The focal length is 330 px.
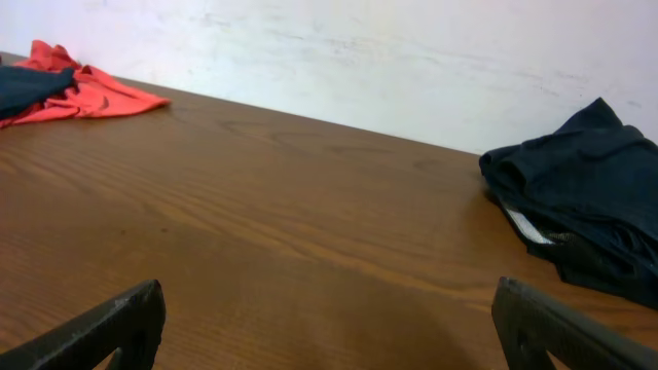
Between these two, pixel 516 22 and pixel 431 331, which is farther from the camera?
pixel 516 22

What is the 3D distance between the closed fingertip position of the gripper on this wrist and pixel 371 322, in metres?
0.201

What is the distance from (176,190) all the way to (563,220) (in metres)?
0.438

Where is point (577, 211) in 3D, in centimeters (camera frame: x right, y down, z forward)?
(27.3, 3.0, 35.9)

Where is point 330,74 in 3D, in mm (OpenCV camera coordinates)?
(8, -192, 585)

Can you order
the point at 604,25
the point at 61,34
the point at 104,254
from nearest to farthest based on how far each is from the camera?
1. the point at 104,254
2. the point at 604,25
3. the point at 61,34

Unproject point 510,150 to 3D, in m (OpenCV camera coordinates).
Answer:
(0.250, -0.045, 0.450)

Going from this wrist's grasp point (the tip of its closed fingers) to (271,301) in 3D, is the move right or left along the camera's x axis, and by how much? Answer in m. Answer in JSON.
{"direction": "left", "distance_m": 0.045}

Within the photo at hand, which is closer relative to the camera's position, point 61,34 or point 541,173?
point 541,173

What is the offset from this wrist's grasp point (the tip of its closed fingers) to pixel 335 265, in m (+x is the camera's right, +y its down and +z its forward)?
(0.010, 0.045, 0.230)

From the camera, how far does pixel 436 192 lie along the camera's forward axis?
18.08 inches

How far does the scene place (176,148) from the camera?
1.578ft

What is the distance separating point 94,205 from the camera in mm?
358

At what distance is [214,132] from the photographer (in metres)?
0.540

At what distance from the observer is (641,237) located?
314 millimetres

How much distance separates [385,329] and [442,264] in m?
0.106

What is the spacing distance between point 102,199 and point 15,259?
0.096m

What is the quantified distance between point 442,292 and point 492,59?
0.379m

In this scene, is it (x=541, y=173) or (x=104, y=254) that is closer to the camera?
(x=104, y=254)

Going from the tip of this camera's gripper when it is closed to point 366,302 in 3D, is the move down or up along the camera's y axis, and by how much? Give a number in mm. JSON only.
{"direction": "down", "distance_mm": 70}

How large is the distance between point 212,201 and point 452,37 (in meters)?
0.424

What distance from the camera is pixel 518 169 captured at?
1.319 ft

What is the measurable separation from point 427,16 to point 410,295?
41.4 centimetres

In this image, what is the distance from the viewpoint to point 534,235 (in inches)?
14.65

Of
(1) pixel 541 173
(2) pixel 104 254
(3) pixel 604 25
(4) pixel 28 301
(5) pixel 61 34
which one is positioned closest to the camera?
(4) pixel 28 301

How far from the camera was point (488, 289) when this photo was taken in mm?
319

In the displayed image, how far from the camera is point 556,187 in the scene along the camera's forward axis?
0.404 m
